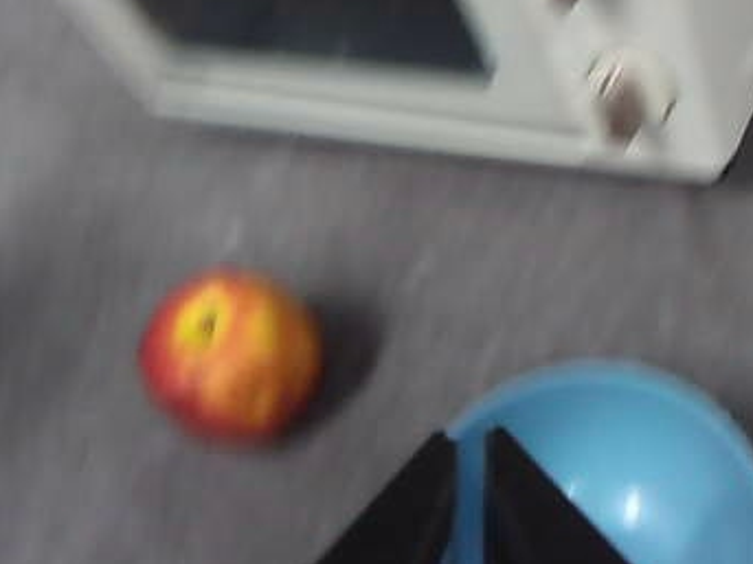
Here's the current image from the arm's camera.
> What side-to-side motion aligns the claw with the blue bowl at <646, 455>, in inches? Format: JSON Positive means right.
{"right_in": 2.5}
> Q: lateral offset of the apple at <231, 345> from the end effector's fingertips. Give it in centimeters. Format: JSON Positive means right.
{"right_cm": -9.7}
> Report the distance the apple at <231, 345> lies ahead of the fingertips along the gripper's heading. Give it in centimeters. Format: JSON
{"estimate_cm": 25.8}
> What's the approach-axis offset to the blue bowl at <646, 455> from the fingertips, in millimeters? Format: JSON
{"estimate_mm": 193}
